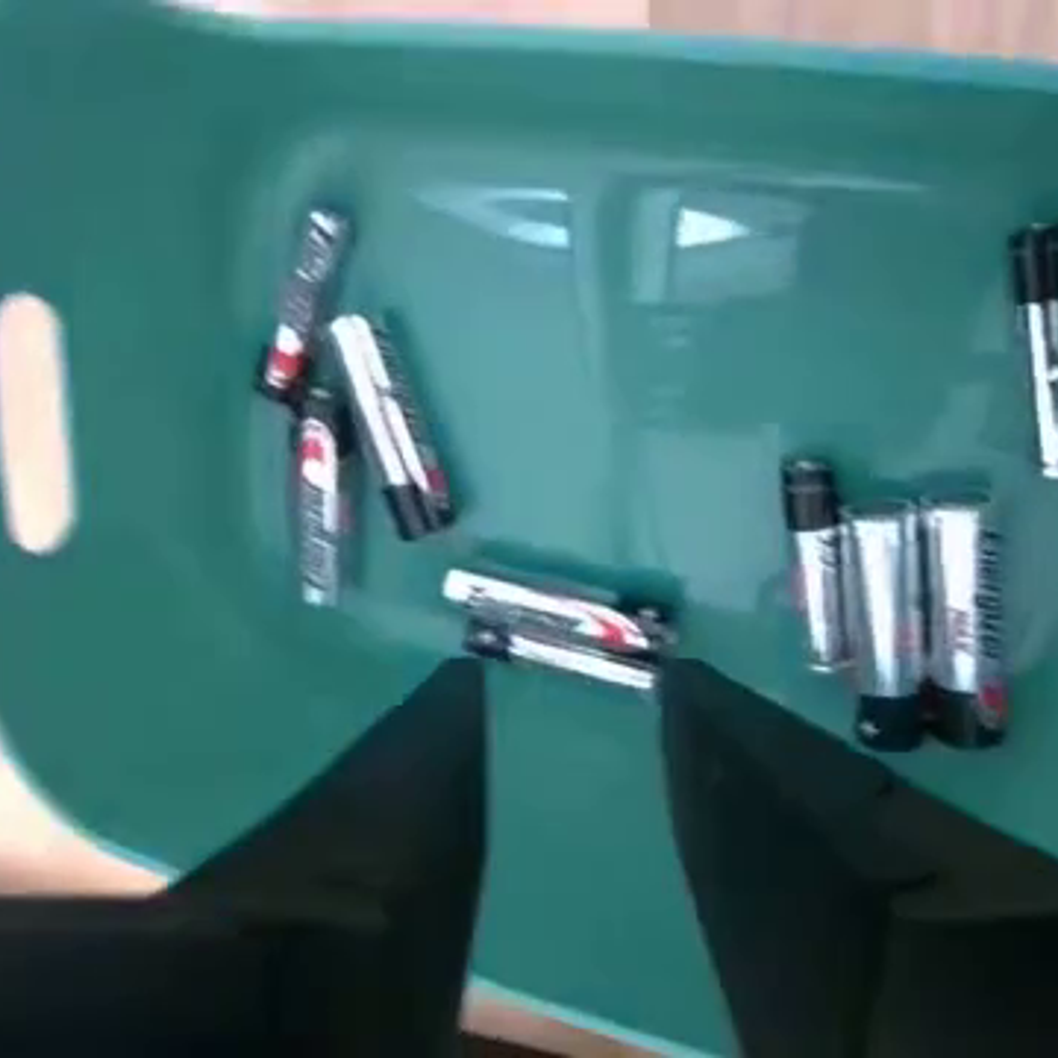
To get to the dark battery at (324, 233), must the silvery battery at (956, 515) move right or left in the picture? Format: JSON
=> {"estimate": "left"}
Down or up in the picture: which way must the silvery battery at (956, 515) go to end up at the dark battery at (324, 233)? Format: JSON
=> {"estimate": "up"}
To reach the thin battery at (598, 627), does the dark battery at (324, 233) need to go left or right, judging by the image? Format: JSON
=> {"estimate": "right"}
To be placed on the dark battery at (324, 233), does the thin battery at (598, 627) have to go down or up in the frame? Format: JSON
=> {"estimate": "up"}
Estimate the width of the silvery battery at (956, 515): is it above 0.024 m? Format: JSON
=> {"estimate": false}
